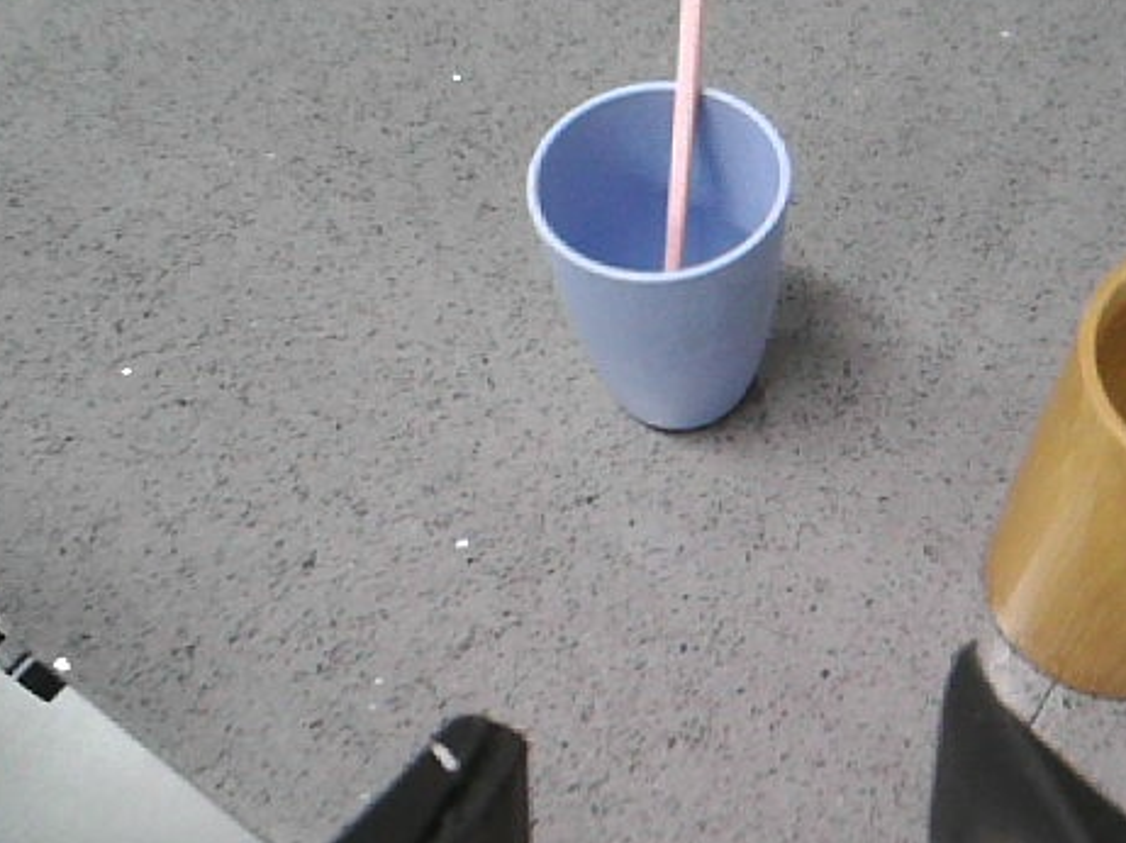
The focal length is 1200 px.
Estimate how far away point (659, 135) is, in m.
0.389
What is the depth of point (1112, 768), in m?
0.373
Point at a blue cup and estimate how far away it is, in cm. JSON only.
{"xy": [676, 337], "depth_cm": 36.6}
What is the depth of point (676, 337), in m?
0.366
